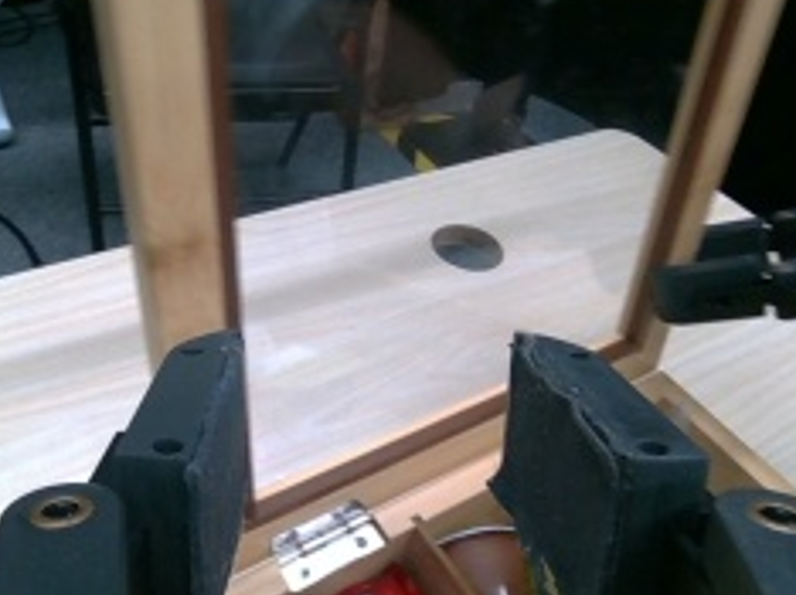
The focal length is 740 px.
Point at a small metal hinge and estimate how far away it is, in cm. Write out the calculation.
Pixel: (338, 535)
Edges: (279, 567), (373, 520)
Size in pixels = √((373 − 279)² + (567 − 520)²) = 105 px
True size ≈ 3.7 cm
Depth = focal length × true size ÷ size in pixels = 740 × 3.7 ÷ 105 = 26.1 cm
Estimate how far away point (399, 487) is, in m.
0.268
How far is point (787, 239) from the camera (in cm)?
29.4
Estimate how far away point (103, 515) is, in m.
0.068
